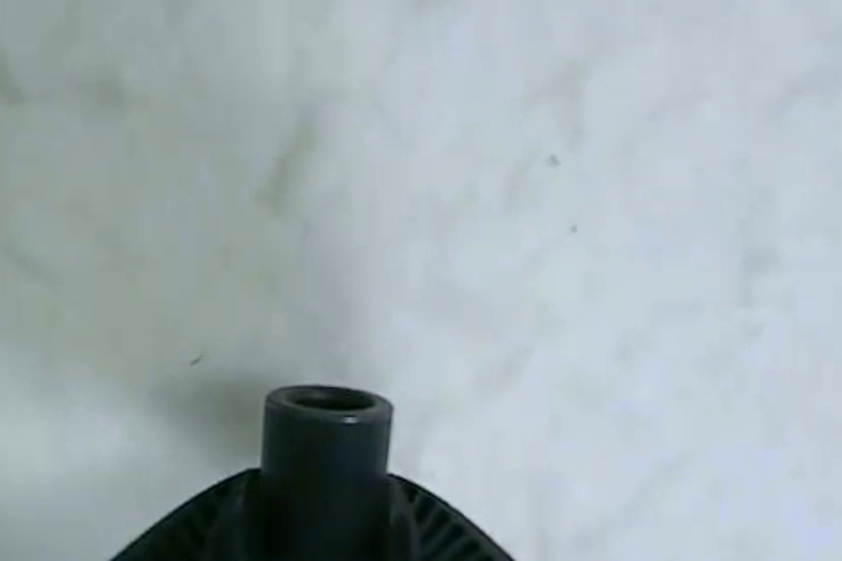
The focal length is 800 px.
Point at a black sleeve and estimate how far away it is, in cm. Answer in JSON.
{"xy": [322, 428], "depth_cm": 11.5}
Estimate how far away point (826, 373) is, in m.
0.14
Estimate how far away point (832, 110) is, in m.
0.13
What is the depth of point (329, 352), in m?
0.14
